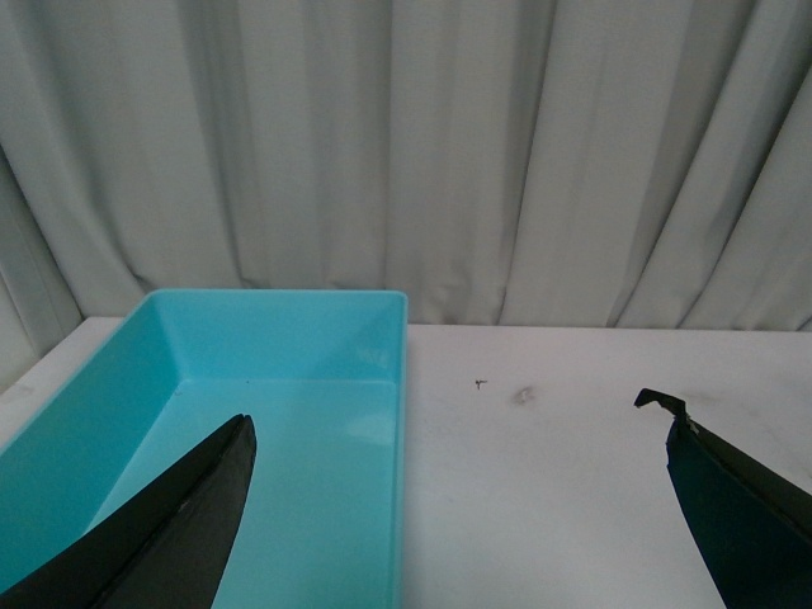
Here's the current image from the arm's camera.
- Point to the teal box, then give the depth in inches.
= column 400, row 381, 15.5 inches
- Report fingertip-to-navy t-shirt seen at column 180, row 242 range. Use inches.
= Navy t-shirt not visible
